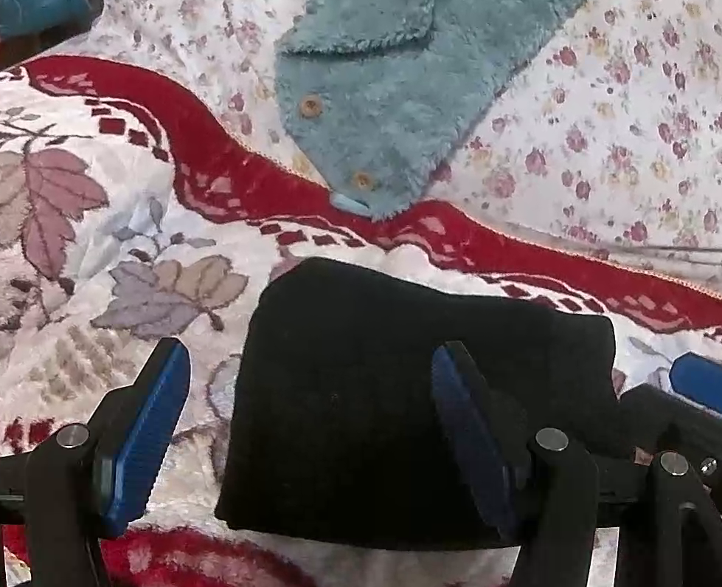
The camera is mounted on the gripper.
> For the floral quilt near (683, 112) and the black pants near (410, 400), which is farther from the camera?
The floral quilt.
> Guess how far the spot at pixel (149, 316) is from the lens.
32.3 centimeters.
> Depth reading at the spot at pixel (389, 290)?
25.1 centimeters.
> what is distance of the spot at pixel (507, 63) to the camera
46.5 centimeters.
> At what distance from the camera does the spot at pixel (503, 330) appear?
24.2 centimeters.
